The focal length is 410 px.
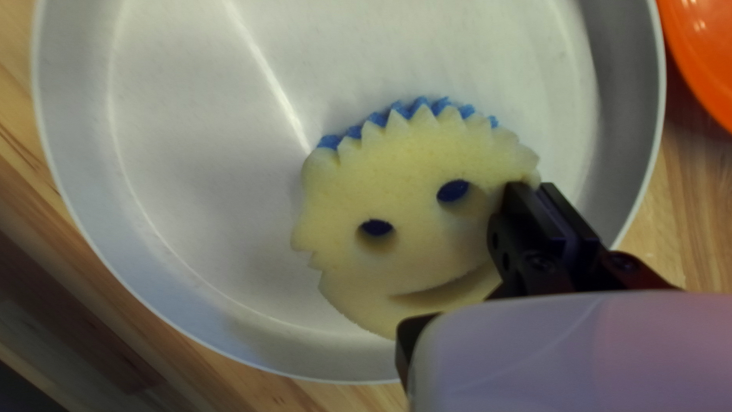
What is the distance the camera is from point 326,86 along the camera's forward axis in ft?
0.573

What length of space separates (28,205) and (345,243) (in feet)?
0.556

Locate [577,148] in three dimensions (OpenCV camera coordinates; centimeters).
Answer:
(9.7, -3.0, 18.6)

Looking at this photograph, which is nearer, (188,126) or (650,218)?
(188,126)

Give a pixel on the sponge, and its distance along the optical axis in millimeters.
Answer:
(395, 229), 168 millimeters

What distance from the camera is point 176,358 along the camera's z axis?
26.1cm

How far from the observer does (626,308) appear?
0.076 m

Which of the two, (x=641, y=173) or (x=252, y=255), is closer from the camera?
(x=641, y=173)

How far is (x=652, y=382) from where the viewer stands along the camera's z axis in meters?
0.063

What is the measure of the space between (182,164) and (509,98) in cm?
15.2

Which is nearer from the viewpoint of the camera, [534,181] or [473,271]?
[534,181]

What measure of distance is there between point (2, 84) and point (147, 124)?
0.064 metres

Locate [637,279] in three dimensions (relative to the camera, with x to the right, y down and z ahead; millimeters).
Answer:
(70, 16, 105)

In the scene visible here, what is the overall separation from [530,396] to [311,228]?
11.4cm

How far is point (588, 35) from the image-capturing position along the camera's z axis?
0.159m

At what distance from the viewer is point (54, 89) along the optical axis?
15.9cm

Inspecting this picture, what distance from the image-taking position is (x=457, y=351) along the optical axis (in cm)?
7.1

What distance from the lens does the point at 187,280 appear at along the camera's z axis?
0.730 feet
